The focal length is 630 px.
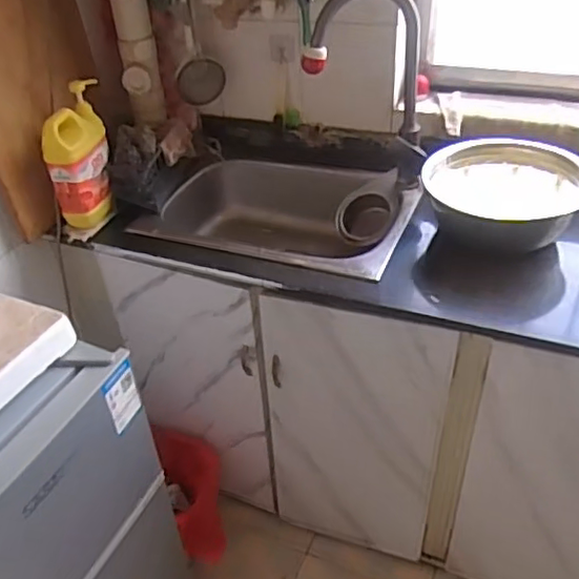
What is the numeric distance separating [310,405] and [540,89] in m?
0.77

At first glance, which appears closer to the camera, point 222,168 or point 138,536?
point 138,536

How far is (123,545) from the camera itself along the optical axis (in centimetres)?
97.9

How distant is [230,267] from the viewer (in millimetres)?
1143

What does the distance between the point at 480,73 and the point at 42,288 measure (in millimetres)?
996

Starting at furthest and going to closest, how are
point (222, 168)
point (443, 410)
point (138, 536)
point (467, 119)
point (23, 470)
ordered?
1. point (222, 168)
2. point (467, 119)
3. point (443, 410)
4. point (138, 536)
5. point (23, 470)

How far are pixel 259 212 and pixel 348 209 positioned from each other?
0.26m

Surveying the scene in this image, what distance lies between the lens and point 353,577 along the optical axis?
143.5cm

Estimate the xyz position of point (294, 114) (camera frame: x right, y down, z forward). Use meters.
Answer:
(0.009, -0.379, 1.396)

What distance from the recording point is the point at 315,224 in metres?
1.50

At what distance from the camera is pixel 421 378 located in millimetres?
1112

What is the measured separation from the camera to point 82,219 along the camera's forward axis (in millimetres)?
1234

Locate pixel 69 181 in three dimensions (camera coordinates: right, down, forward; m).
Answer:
(-0.419, -0.204, 1.182)

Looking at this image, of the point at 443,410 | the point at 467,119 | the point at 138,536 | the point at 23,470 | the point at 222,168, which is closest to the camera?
the point at 23,470

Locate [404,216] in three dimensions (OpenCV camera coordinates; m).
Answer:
(0.217, -0.136, 1.226)

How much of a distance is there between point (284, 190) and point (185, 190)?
0.757 feet

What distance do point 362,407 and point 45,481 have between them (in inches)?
25.69

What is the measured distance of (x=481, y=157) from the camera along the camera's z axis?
1174 mm

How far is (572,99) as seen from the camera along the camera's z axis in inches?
50.16

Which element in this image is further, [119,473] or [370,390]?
[370,390]

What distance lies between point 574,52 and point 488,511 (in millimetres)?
1027

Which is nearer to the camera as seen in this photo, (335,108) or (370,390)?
(370,390)

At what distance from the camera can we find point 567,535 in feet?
3.92
